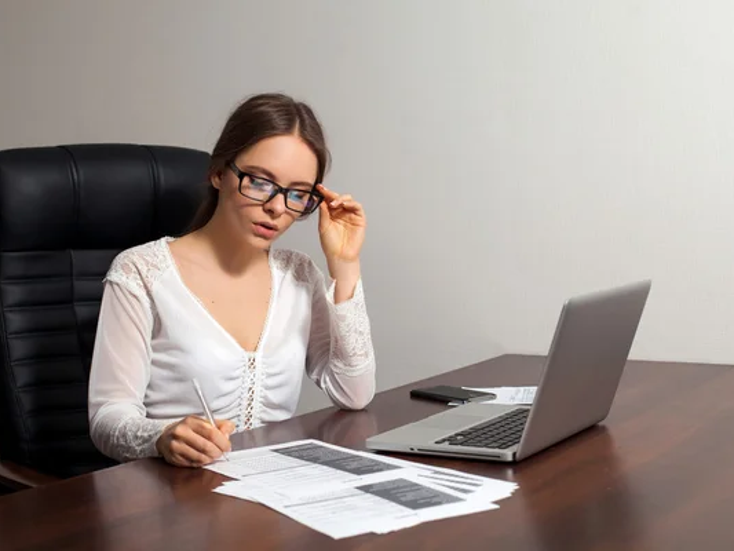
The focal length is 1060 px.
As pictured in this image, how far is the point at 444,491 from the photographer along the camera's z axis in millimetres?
1260

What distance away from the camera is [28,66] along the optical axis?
316 cm

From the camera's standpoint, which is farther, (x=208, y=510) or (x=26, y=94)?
(x=26, y=94)

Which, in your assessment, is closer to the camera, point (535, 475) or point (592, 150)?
point (535, 475)

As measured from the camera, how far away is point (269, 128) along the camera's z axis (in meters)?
1.80

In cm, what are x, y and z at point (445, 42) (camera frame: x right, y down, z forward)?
(18, -53, 241)

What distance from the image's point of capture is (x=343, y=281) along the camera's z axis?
6.18 feet

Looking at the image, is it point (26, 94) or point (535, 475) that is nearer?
point (535, 475)

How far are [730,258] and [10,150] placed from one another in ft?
4.73

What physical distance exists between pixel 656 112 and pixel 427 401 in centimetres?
80

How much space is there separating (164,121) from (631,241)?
1.35m

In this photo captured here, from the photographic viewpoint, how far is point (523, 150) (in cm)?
234

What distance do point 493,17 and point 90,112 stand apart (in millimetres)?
1292

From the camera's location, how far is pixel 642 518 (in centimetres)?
117

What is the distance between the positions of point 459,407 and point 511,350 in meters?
0.66

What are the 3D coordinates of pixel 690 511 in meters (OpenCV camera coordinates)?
(0.36, 0.26, 1.19)

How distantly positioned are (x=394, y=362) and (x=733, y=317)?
2.62 feet

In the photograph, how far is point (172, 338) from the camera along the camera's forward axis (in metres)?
1.77

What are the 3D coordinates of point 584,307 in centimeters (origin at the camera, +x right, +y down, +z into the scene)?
(29, 4, 139)

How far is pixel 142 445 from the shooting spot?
151 cm

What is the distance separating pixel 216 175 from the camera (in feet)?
6.14

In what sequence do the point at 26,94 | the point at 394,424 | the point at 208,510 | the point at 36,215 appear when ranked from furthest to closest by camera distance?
the point at 26,94 → the point at 36,215 → the point at 394,424 → the point at 208,510

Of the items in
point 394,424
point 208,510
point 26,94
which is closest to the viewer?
point 208,510
